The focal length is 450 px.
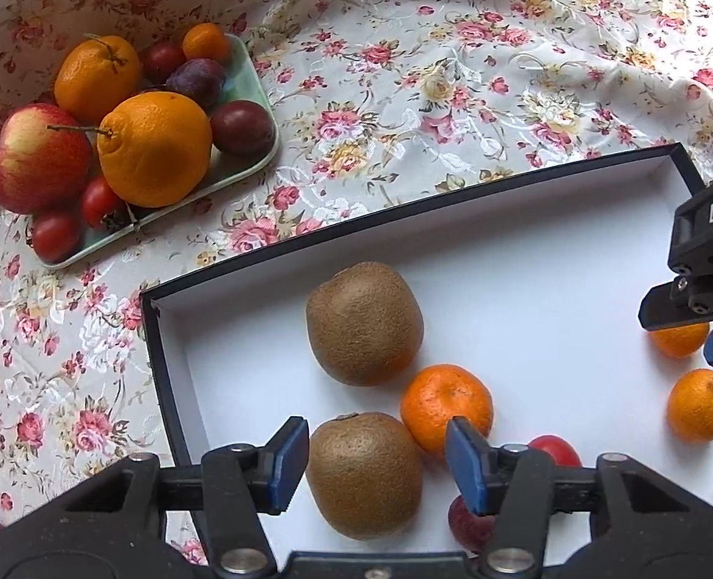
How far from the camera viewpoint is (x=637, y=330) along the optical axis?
22.7 centimetres

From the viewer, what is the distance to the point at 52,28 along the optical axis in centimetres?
23.0

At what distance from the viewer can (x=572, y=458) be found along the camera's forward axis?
0.612 feet

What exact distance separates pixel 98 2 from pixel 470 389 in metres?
0.349

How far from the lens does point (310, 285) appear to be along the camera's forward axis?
0.789 feet

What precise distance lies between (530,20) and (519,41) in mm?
42

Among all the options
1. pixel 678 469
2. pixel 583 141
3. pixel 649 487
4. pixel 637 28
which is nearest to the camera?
pixel 649 487

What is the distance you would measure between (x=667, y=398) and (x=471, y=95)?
0.231 m

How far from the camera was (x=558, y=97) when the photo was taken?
27.9 centimetres

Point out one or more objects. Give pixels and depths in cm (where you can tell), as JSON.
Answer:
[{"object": "kiwi", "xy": [365, 474], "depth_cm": 17.1}, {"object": "green tray", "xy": [244, 168], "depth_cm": 26.7}, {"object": "shallow white box", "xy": [526, 290], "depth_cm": 23.6}, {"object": "mandarin", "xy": [447, 407]}, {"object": "flowered tablecloth", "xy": [435, 64], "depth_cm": 28.6}]

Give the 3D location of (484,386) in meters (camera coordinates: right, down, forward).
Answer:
(0.059, 0.045, 0.202)

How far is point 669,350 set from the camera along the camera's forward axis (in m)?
0.209

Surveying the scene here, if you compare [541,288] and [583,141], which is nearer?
[541,288]

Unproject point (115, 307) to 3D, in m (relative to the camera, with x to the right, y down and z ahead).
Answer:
(-0.145, 0.008, 0.246)

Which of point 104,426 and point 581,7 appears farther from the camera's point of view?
point 581,7

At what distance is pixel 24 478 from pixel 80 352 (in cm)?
9.5

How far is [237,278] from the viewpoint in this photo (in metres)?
0.224

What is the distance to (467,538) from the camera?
17.8 centimetres
